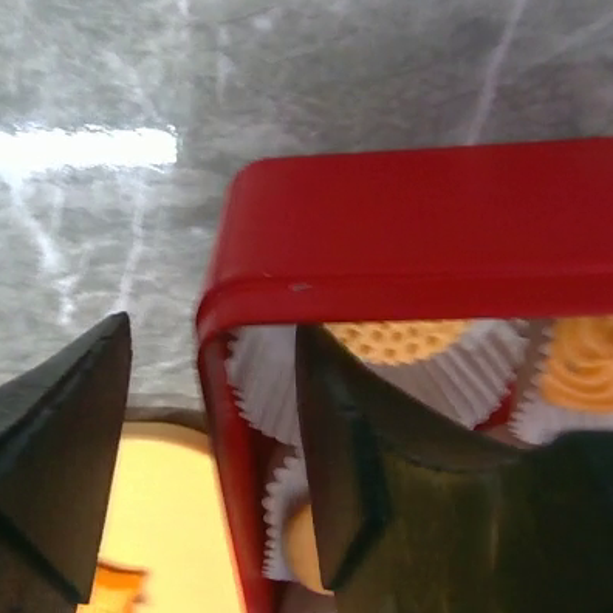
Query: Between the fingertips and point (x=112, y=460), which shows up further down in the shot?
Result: point (x=112, y=460)
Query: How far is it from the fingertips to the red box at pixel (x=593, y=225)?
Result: 3.3 inches
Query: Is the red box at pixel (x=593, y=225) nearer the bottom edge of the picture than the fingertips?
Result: no
